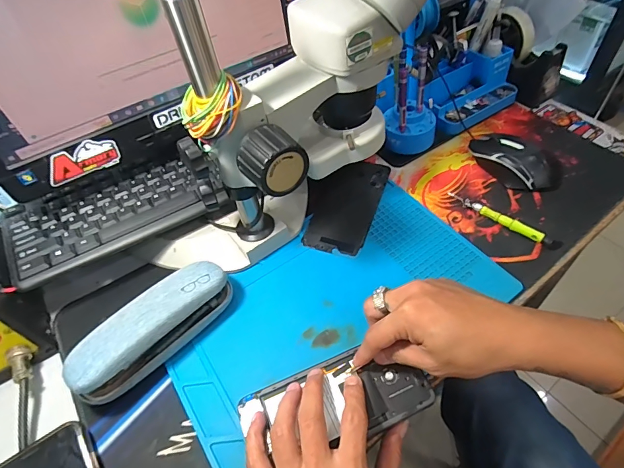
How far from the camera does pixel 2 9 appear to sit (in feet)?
1.053

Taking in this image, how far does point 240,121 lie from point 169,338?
0.216 m

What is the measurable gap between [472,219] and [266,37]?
0.326m

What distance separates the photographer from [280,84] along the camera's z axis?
1.165ft

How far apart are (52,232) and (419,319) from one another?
1.270ft

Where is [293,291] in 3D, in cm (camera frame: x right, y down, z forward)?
(-1.9, 6.2, 41.8)

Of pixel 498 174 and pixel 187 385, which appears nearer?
pixel 187 385

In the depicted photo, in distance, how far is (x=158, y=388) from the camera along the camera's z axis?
14.45 inches

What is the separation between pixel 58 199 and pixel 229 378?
0.938 ft

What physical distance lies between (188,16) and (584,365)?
1.199 ft

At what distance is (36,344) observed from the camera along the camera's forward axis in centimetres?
38.8

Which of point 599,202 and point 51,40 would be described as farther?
point 599,202

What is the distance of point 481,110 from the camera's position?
54.9 centimetres

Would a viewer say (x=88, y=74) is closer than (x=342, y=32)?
No

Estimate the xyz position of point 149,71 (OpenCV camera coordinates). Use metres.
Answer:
(-0.164, -0.165, 0.401)

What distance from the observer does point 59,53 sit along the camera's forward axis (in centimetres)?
35.5

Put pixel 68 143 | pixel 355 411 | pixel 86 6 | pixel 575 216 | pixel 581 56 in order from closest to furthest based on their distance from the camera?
pixel 355 411 < pixel 86 6 < pixel 68 143 < pixel 575 216 < pixel 581 56

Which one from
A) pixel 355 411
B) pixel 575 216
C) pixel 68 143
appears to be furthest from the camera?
pixel 575 216

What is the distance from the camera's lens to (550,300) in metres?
1.255

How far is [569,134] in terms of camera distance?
0.534 meters

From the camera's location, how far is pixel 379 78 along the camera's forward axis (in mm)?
369

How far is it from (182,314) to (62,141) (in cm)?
21.2

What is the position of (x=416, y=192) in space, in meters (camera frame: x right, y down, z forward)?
(0.138, -0.054, 0.495)
